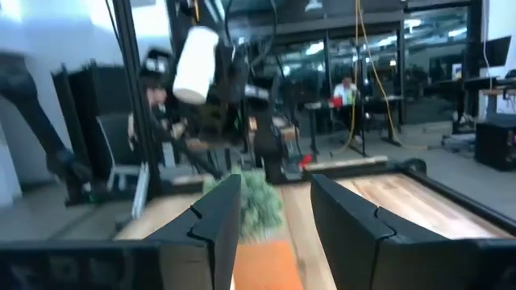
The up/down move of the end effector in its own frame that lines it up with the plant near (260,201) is 7 inches down.
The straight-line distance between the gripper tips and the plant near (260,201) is 12 inches.
